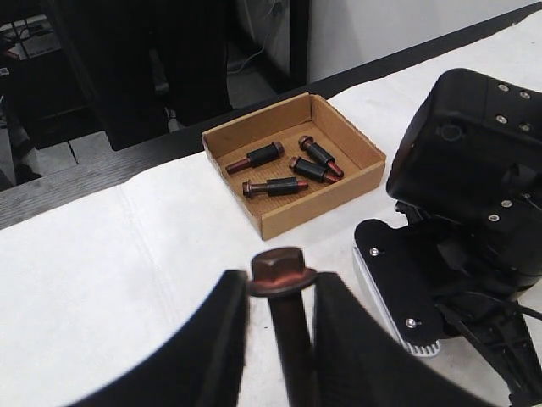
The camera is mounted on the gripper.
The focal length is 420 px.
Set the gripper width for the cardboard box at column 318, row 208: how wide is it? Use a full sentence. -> Side to side, the width of the cardboard box at column 318, row 208 is about 165 mm.
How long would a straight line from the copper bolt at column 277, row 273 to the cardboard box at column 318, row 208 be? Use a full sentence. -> The distance of the copper bolt at column 277, row 273 from the cardboard box at column 318, row 208 is about 320 mm.
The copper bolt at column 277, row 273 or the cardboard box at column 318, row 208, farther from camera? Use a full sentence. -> Of the copper bolt at column 277, row 273 and the cardboard box at column 318, row 208, the one sitting further away is the cardboard box.
